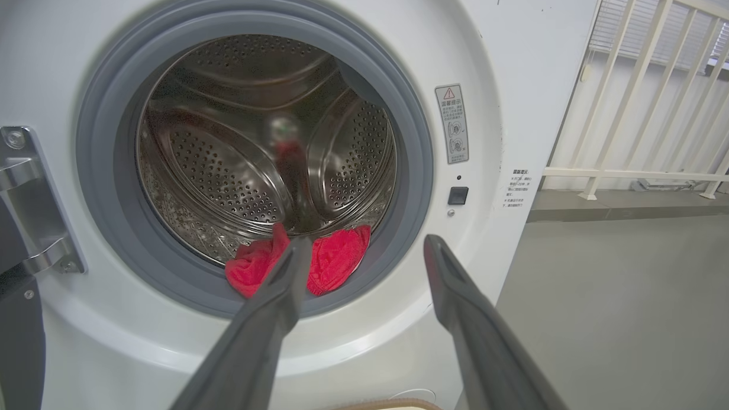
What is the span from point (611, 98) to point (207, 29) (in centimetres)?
174.2

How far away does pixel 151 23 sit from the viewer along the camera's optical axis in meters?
0.207

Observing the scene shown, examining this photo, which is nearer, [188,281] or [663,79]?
[188,281]

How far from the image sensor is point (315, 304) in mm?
339

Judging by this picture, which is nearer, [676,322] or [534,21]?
[534,21]

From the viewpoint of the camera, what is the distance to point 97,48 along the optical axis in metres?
0.210

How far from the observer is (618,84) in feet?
4.286

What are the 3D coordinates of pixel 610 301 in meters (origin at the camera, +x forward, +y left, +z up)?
(1.010, -0.904, -0.354)

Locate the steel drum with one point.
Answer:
(236, 139)

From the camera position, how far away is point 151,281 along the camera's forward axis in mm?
290

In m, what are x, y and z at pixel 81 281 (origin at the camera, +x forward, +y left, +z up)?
(0.278, 0.287, -0.077)

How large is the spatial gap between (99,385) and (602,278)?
1.547 meters

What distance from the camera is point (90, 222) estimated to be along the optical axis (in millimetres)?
263

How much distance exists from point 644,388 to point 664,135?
55.40 inches

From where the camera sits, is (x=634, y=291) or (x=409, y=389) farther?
(x=634, y=291)

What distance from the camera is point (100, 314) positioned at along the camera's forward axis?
295 millimetres

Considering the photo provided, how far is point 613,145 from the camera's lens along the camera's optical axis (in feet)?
4.586

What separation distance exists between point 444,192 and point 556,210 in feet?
4.587
